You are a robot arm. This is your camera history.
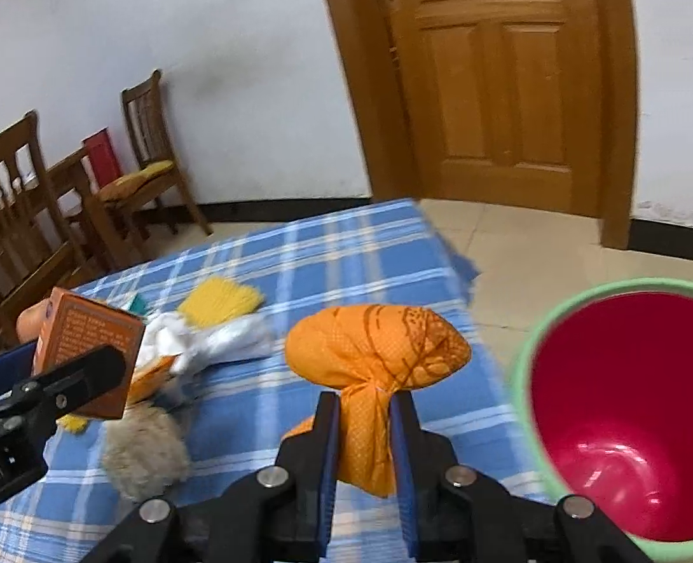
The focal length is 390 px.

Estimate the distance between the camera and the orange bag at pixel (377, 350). about 11.9 centimetres
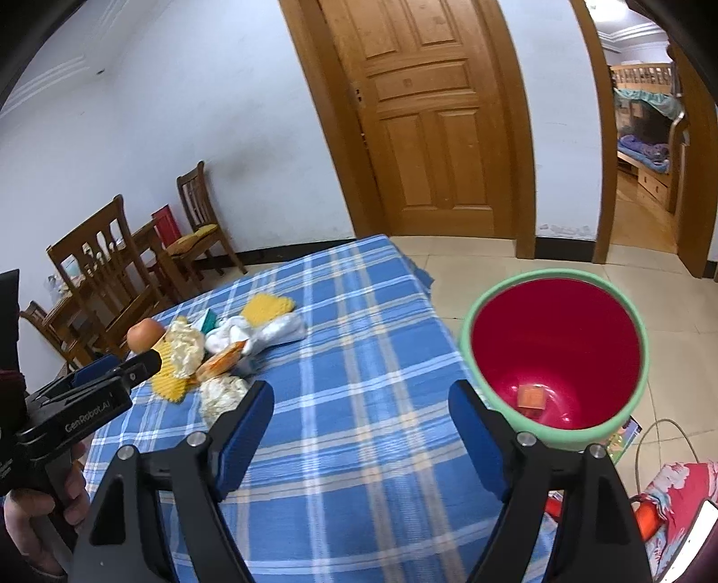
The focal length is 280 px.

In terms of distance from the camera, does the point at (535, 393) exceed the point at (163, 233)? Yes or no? no
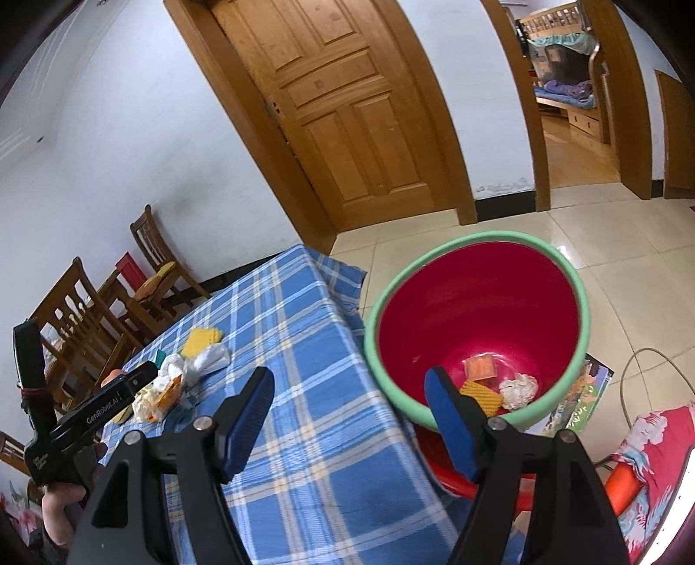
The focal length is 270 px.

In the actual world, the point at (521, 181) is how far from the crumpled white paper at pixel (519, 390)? about 115.4 centimetres
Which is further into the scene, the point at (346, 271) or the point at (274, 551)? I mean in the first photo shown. the point at (346, 271)
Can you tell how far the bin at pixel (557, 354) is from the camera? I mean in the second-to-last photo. about 37.1 centimetres
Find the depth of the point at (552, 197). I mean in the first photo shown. about 136.8 centimetres
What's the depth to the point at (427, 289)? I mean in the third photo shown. about 35.3 centimetres
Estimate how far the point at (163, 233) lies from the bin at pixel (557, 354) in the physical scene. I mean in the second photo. about 265.4 centimetres
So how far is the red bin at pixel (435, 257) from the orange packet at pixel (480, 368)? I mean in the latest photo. about 21.0 centimetres
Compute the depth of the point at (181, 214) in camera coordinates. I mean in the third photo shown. about 151.1 centimetres
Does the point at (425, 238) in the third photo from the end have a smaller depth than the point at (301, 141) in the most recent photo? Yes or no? yes
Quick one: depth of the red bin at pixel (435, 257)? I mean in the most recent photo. about 33.7 centimetres
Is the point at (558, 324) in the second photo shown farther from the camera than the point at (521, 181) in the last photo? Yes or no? no
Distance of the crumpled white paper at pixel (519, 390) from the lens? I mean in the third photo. about 34.2 centimetres
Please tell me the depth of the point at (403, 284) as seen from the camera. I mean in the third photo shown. about 33.4 centimetres
